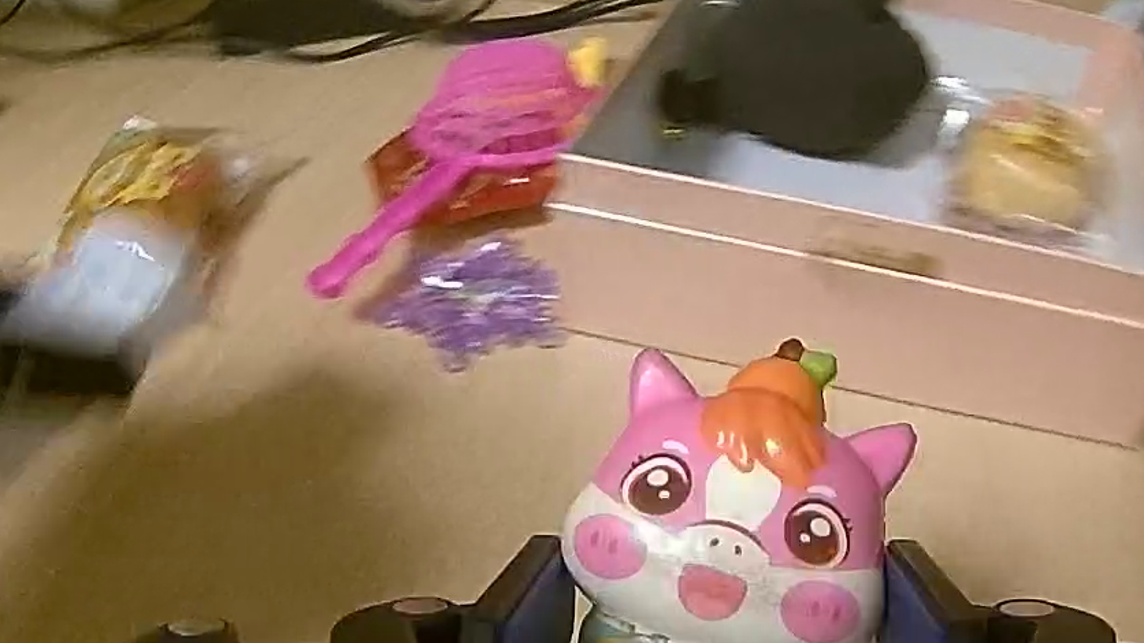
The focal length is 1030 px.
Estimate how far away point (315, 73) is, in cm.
46.5
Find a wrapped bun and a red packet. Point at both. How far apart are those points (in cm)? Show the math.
Wrapped bun: at (1029, 156), depth ≈ 37.8 cm
Red packet: at (413, 170), depth ≈ 38.1 cm
Difference in the image plane ≈ 23.7 cm
Depth difference = 38.1 − 37.8 = 0.3 cm
Distance = √(difference in the image plane² + depth difference²) = √(23.7² + 0.3²) = 23.7 cm
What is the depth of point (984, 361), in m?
0.303
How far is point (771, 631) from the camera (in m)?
0.111
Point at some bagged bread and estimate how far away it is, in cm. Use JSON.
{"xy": [160, 177], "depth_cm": 33.5}
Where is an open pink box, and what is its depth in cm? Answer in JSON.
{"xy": [845, 286], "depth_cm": 29.9}
